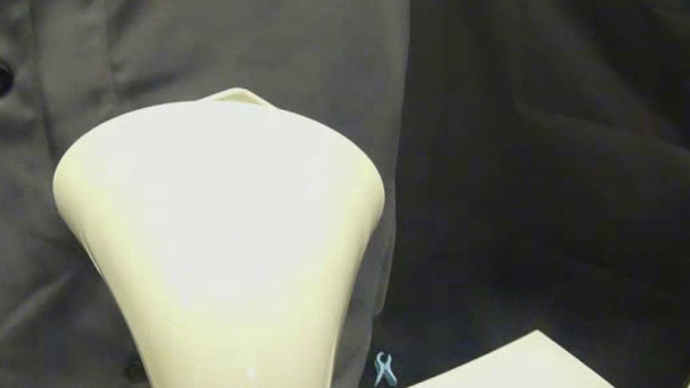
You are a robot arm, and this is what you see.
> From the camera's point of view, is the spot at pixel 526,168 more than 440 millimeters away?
yes
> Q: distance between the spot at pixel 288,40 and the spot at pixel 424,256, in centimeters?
Approximately 109.2 centimeters.
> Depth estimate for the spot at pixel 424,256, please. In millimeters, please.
Around 1226 millimeters.
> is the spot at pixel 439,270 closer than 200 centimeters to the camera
yes
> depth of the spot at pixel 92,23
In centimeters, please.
Its depth is about 16.2 centimeters.
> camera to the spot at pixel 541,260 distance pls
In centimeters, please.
It's about 101.4 centimeters away.
